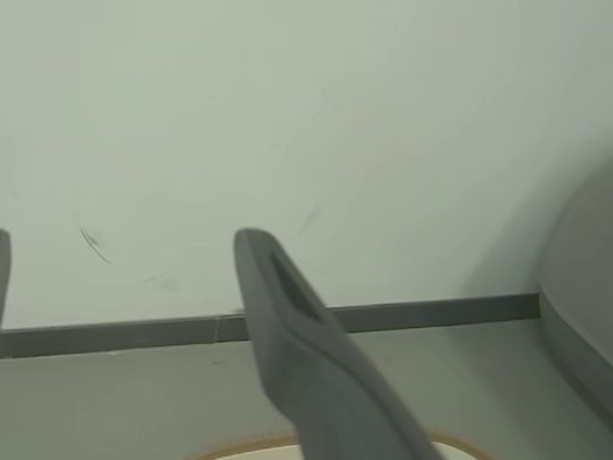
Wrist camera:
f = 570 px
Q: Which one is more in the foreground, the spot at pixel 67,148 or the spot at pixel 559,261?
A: spot at pixel 67,148
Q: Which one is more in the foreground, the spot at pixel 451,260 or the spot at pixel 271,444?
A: spot at pixel 271,444
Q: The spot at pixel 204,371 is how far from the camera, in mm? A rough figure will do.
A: 727
